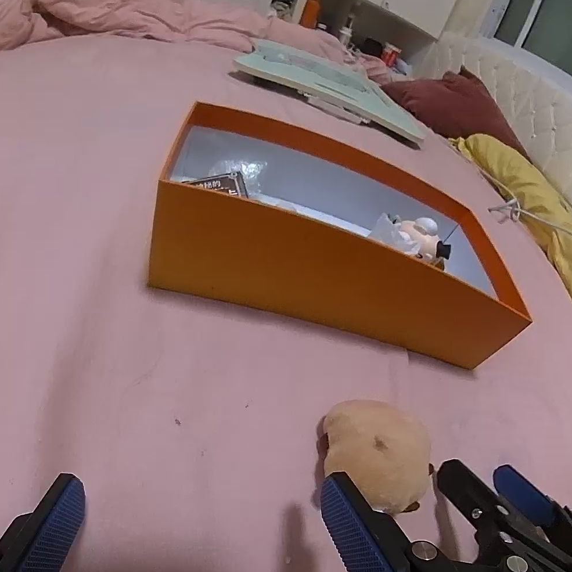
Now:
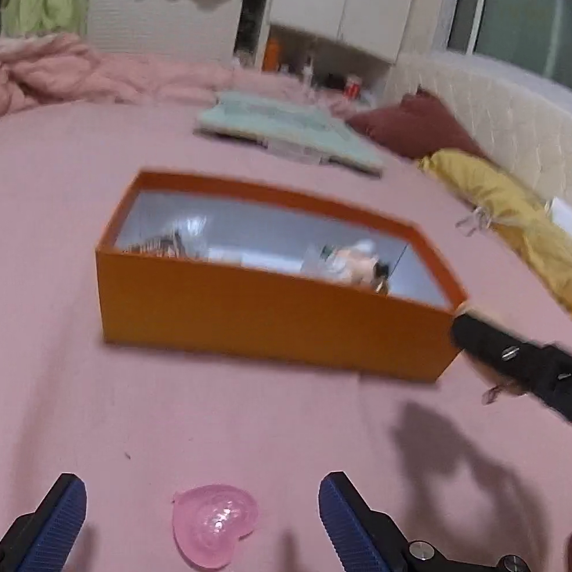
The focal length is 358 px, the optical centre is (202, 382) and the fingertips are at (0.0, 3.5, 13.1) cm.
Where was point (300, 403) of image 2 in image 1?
[355, 376]
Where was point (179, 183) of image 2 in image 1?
[235, 122]
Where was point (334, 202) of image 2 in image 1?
[400, 169]
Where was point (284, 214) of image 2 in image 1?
[341, 172]
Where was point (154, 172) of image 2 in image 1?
[212, 106]
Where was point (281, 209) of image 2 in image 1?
[338, 166]
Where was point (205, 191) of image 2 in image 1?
[260, 135]
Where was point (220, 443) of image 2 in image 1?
[274, 412]
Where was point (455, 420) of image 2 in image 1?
[490, 411]
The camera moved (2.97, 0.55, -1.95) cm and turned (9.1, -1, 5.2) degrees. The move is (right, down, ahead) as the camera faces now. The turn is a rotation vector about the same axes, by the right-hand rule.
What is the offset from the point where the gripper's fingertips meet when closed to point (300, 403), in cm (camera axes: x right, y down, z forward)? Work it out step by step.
In image 1: (355, 376)
Lens distortion: too large to triangulate
Estimated depth ≈ 19.9 cm
Right of the camera ≈ 5.6 cm
Down from the camera ≈ 1.2 cm
Offset = (right, down, depth) - fingertips = (5.6, 1.2, 19.9) - (0.0, 3.5, 13.1) = (5.6, -2.3, 6.8) cm
If I closed now, would that point be between the fingertips? no
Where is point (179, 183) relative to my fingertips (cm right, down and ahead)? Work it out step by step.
In image 1: (235, 122)
Lens distortion: too large to triangulate
Estimated depth ≈ 24.3 cm
Right of the camera ≈ -1.8 cm
Down from the camera ≈ -15.2 cm
Offset = (right, down, depth) - fingertips = (-1.8, -15.2, 24.3) - (0.0, 3.5, 13.1) = (-1.8, -18.7, 11.2) cm
If I closed now, would that point be between the fingertips? no
